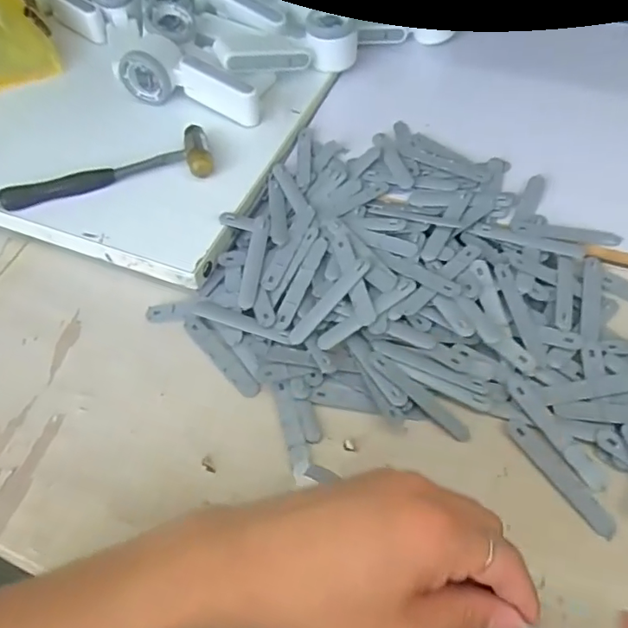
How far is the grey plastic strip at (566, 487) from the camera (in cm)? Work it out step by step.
Edges: (511, 420), (613, 536)
True span ≈ 11.3 cm
Apparent span = √((613 - 511)² + (536 - 420)²) = 154 px
Focal length ≈ 530 px
Depth = focal length × true span / apparent span = 530 × 11.3 / 154 = 38.9 cm
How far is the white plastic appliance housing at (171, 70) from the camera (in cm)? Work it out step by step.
Edges: (111, 58), (258, 93)
True span ≈ 16.7 cm
Apparent span = √((258 - 111)² + (93 - 58)²) = 151 px
Depth = focal length × true span / apparent span = 530 × 16.7 / 151 = 58.6 cm
